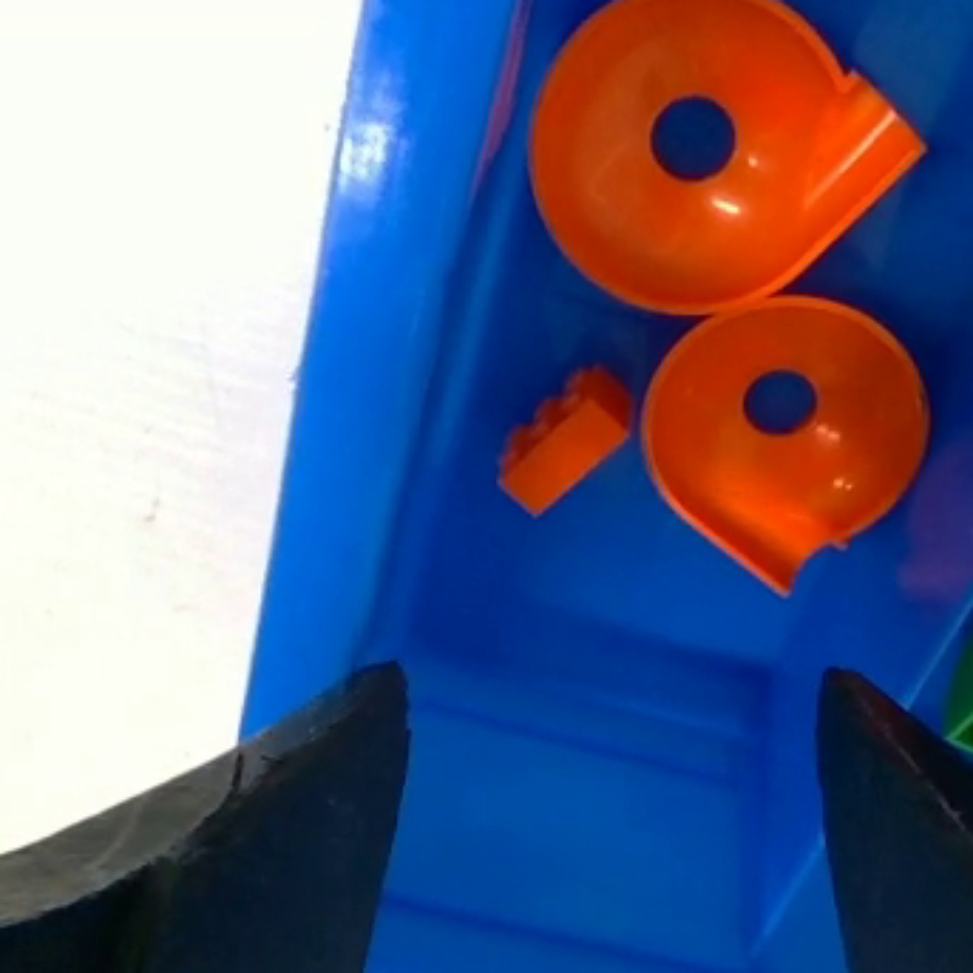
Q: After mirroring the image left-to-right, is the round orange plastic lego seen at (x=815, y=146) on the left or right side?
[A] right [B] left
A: B
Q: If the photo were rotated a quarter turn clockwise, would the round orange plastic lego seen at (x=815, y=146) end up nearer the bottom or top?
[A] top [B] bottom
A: B
